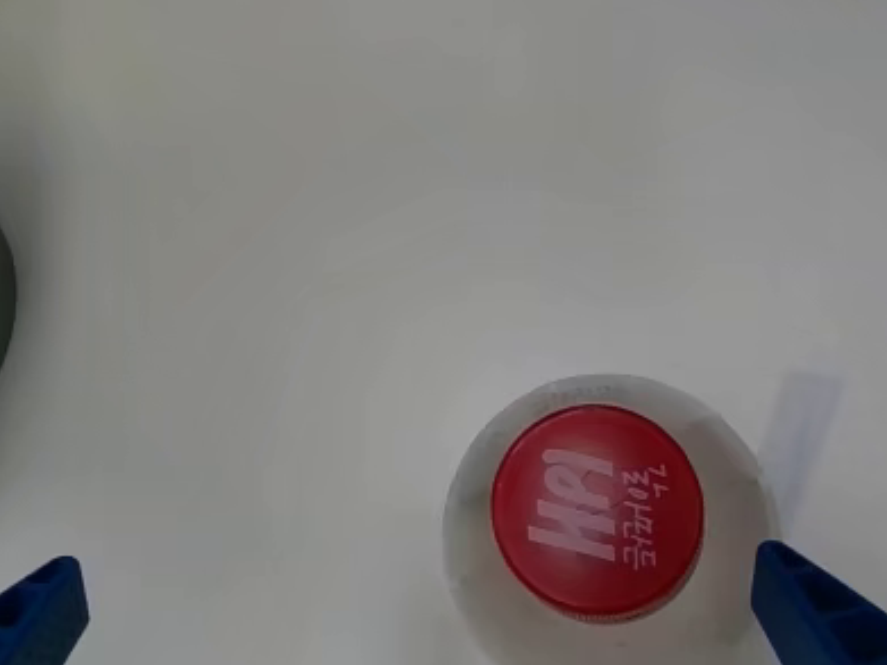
Input: Hey, how wide's the red cap at column 613, row 514?
[1] 4.4cm
[2] 1.3cm
[3] 1.9cm
[4] 2.9cm
Output: 4
Input: Looking at this photo, what's the depth of the red cap at column 613, row 514?
[1] 4.1cm
[2] 7.1cm
[3] 12.5cm
Output: 3
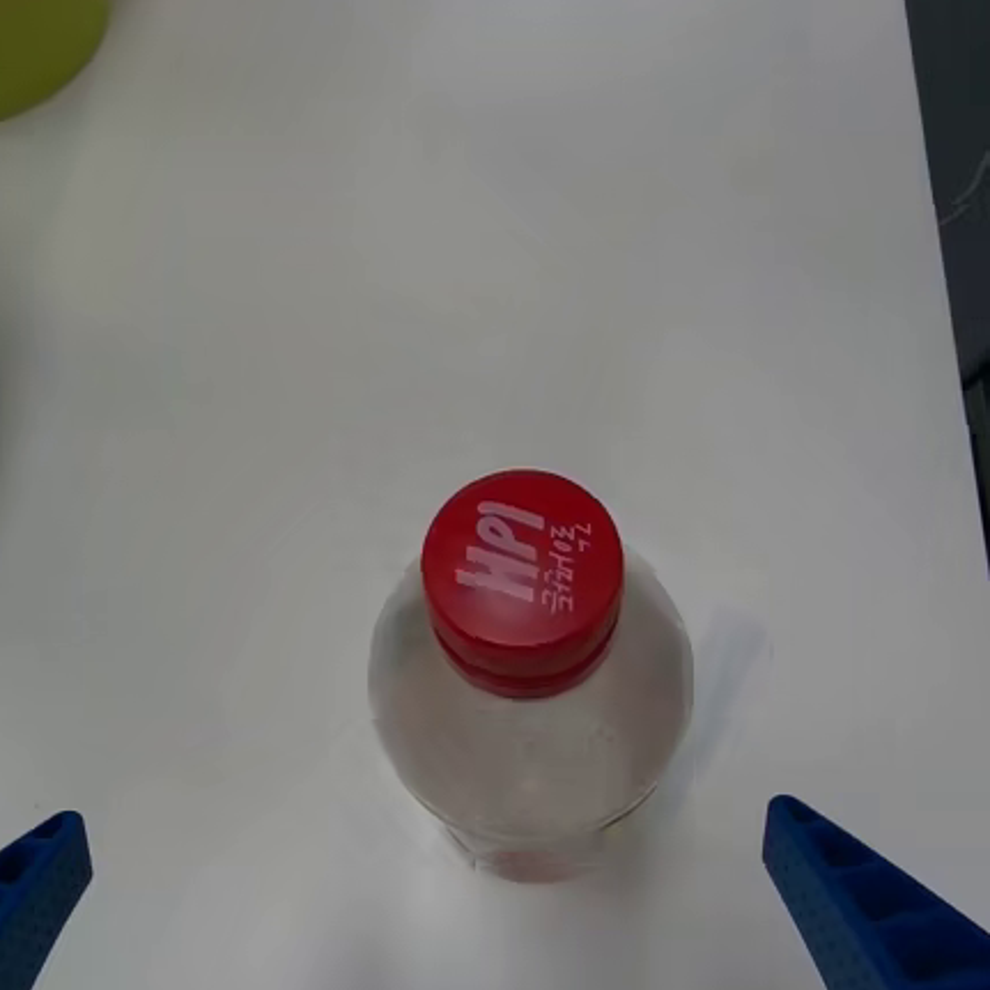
Input: Looking at this photo, what's the depth of the red cap at column 517, row 584?
[1] 19.4cm
[2] 13.3cm
Output: 2
